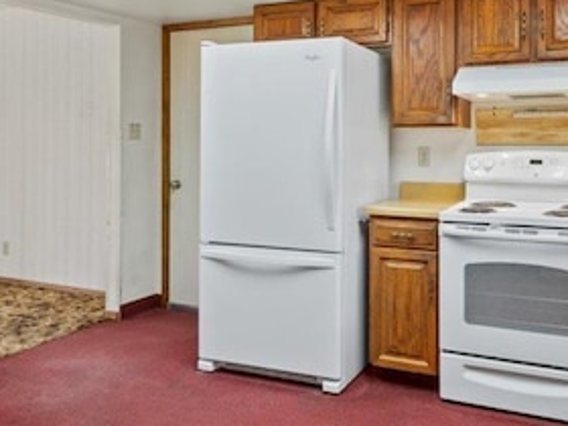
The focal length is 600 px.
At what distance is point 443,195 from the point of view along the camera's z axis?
3.53m

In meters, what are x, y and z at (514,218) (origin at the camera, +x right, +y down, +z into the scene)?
(1.07, 0.02, 2.70)

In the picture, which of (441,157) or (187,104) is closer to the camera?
(441,157)

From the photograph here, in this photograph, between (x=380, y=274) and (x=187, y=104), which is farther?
(x=187, y=104)

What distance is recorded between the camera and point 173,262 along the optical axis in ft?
15.5

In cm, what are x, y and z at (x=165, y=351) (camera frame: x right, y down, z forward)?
(-67, 79, 383)

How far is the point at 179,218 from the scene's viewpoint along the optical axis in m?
4.66

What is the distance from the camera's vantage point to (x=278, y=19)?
360 cm

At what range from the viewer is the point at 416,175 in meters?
3.61

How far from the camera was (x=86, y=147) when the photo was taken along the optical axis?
16.1 ft

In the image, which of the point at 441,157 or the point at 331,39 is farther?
the point at 441,157

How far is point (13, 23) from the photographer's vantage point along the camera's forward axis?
521 cm

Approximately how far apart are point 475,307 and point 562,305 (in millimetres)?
400

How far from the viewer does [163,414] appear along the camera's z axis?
9.90 feet

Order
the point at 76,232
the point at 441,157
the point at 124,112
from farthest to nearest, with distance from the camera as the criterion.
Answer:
1. the point at 76,232
2. the point at 124,112
3. the point at 441,157

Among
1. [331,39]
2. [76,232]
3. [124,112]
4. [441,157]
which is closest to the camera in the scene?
[331,39]

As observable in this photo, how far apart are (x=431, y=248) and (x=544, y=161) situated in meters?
0.81

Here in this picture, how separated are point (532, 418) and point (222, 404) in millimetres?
1452

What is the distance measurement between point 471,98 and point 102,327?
286 centimetres

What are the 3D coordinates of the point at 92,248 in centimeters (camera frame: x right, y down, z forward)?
(-146, 24, 502)

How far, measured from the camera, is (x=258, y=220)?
10.7 feet

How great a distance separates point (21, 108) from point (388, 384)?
3.87m

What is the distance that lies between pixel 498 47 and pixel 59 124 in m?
3.57
